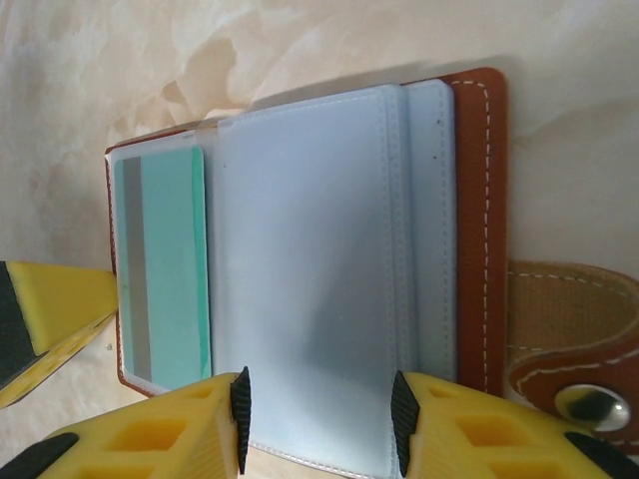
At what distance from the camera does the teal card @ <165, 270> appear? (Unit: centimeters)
14.0
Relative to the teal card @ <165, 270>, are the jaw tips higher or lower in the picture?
lower
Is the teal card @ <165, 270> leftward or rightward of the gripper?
left
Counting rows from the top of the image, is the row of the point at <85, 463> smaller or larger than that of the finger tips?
larger
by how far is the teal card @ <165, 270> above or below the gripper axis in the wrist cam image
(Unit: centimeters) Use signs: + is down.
-0.3
